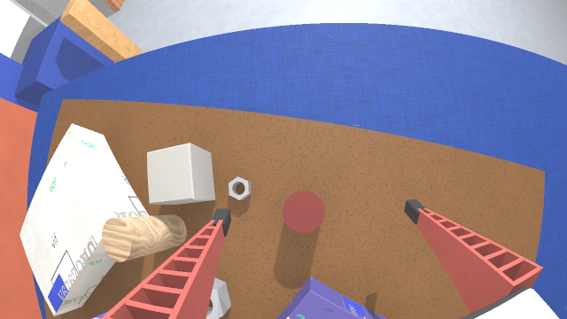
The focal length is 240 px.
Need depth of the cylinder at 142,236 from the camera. Somewhere near 0.131 metres.
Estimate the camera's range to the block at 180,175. 0.156 metres from the camera.
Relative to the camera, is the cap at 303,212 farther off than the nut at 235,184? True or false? False.
